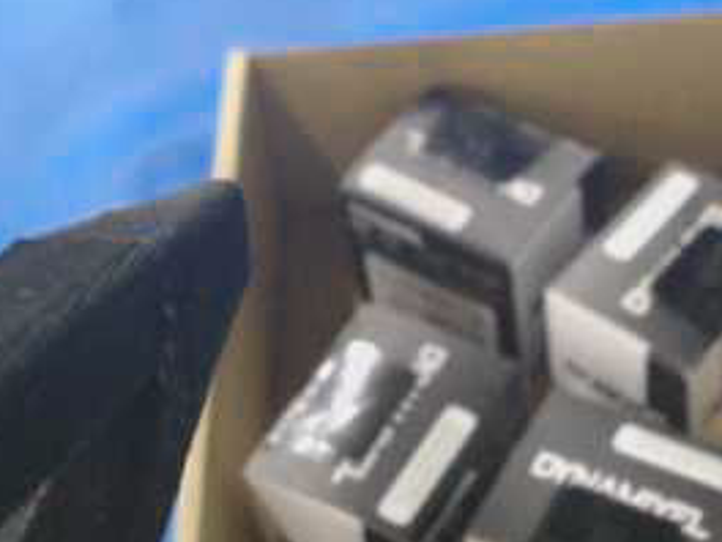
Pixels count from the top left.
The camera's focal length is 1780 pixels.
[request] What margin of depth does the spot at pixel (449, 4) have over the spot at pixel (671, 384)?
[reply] 17.1 cm
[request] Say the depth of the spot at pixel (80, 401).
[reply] 11.9 cm
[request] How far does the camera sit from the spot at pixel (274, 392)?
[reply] 51.9 cm
